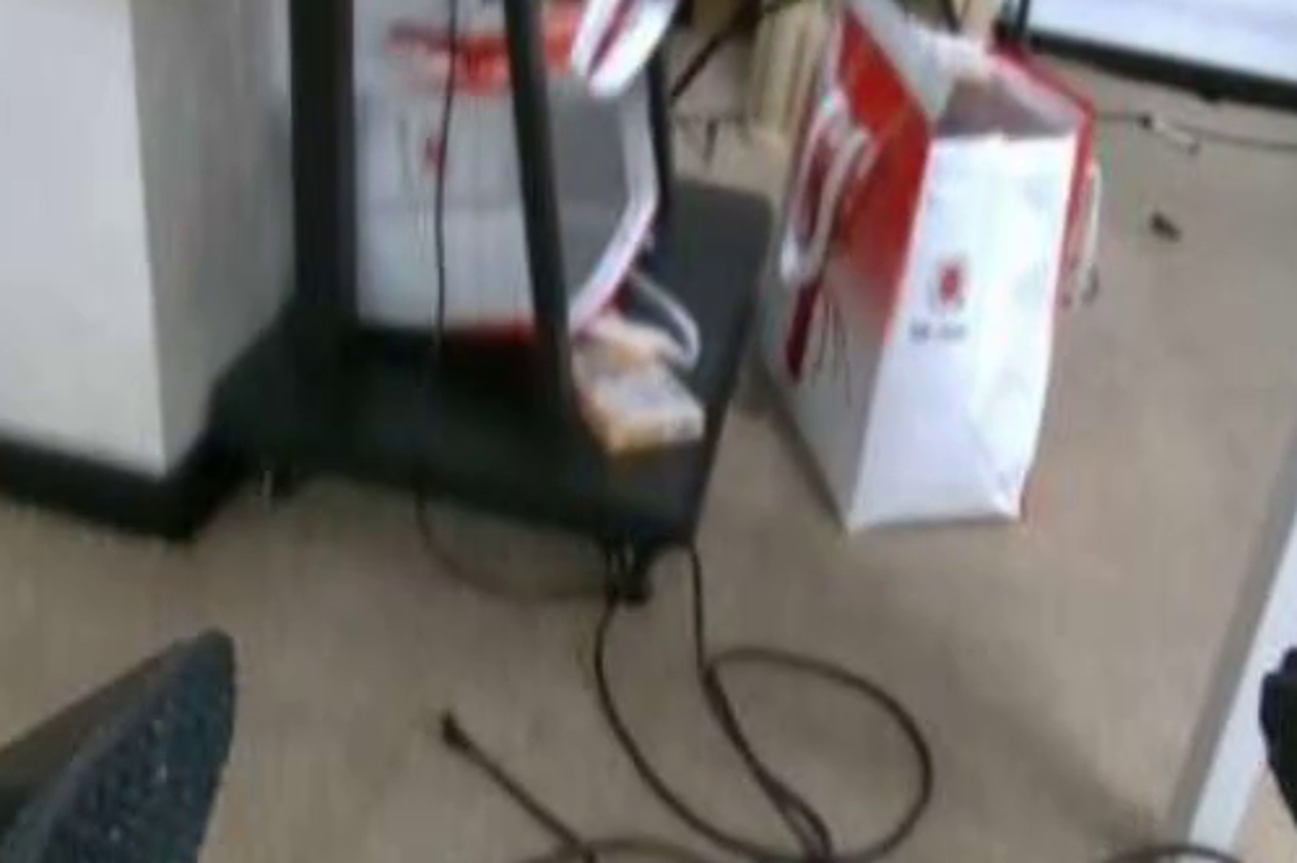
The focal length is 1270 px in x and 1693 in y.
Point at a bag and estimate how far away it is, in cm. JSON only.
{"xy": [942, 204], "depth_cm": 108.4}
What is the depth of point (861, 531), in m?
1.21
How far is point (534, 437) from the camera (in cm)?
109.6
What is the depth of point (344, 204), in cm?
106.3
